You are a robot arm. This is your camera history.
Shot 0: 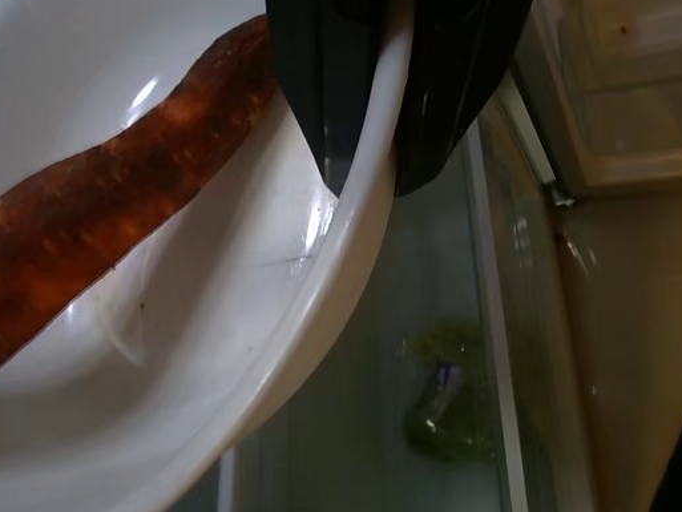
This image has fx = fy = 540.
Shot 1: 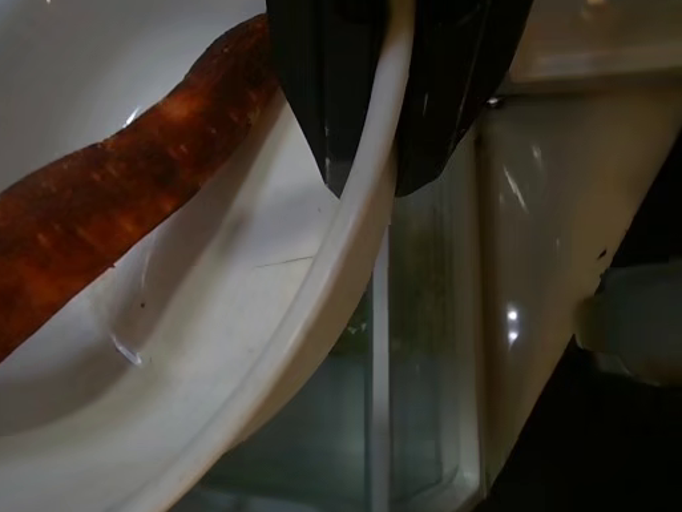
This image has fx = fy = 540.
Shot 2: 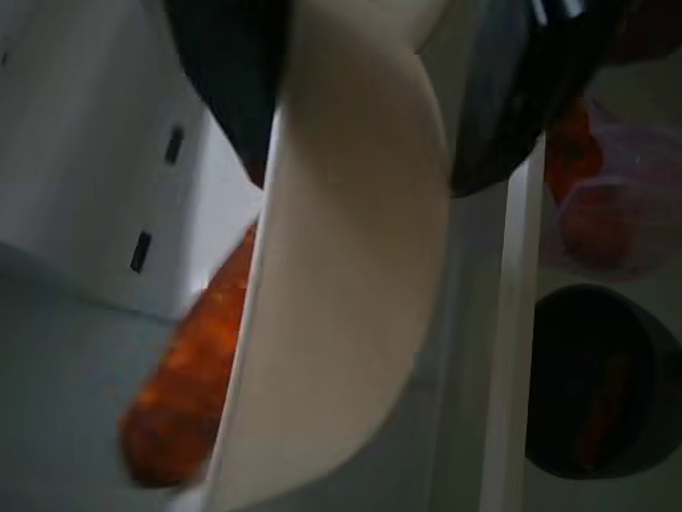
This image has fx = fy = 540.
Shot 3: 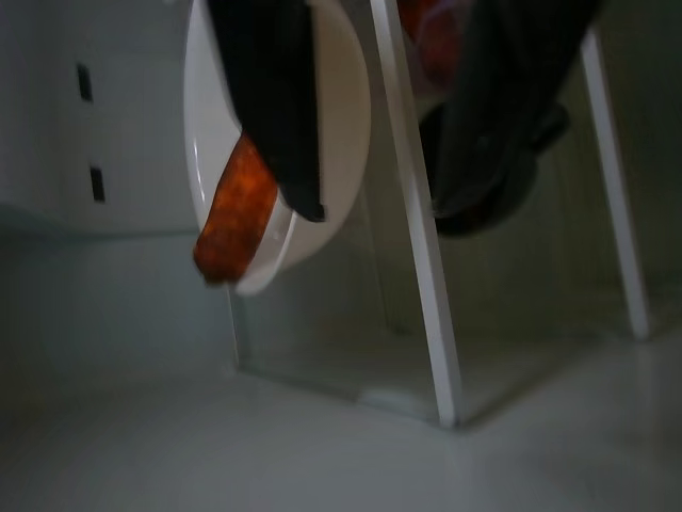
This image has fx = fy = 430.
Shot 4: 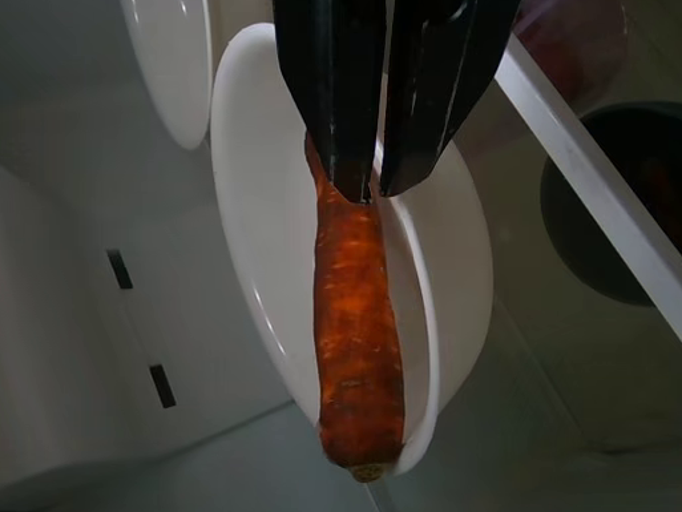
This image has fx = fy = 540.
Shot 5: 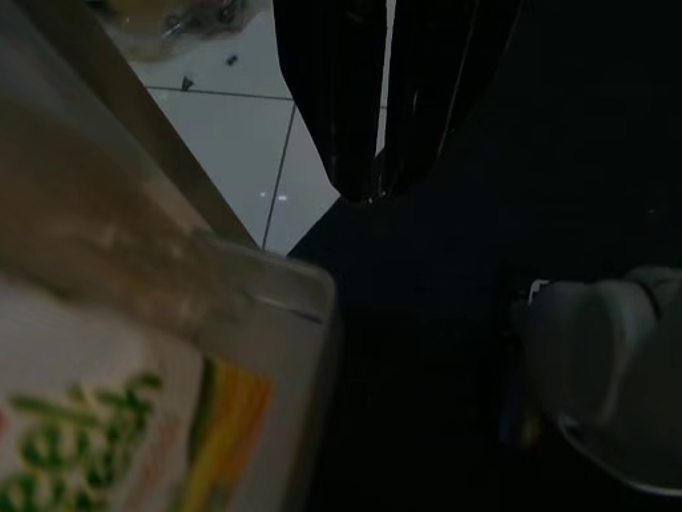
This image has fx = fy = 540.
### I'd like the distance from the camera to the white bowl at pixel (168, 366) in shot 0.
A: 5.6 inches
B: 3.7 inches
A

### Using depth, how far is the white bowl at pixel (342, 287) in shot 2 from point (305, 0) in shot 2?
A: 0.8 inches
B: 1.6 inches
B

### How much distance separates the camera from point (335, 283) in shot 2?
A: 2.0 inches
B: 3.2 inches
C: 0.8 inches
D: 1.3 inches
B

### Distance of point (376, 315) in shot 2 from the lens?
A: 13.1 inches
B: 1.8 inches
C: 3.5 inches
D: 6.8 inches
C

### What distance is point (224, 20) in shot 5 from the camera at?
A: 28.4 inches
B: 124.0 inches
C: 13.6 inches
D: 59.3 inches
A

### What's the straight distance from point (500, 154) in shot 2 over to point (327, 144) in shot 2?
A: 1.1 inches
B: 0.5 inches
A

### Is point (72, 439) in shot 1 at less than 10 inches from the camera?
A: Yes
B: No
A

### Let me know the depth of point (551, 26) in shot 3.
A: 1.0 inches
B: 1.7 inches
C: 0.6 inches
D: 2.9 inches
D

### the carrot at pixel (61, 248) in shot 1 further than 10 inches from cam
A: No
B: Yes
A

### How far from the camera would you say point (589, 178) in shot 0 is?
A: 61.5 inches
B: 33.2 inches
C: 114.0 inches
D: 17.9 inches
B

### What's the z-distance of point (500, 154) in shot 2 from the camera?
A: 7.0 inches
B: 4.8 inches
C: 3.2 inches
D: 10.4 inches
C

